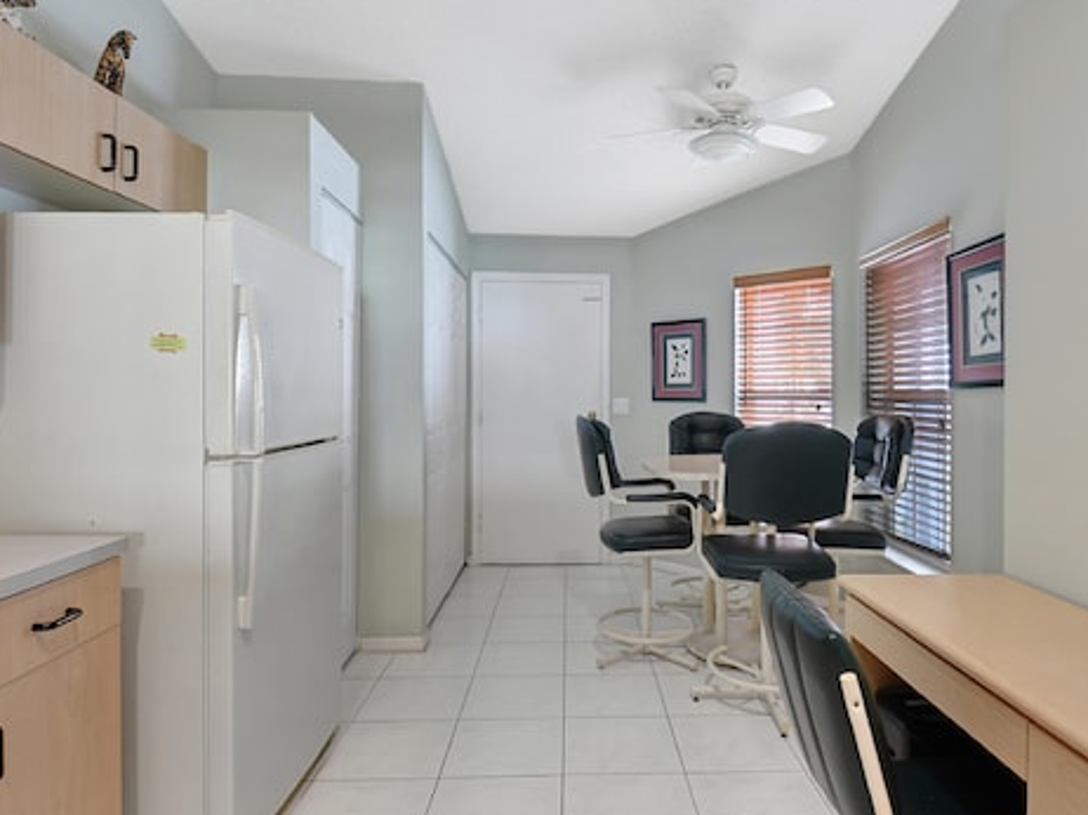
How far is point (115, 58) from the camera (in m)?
2.174
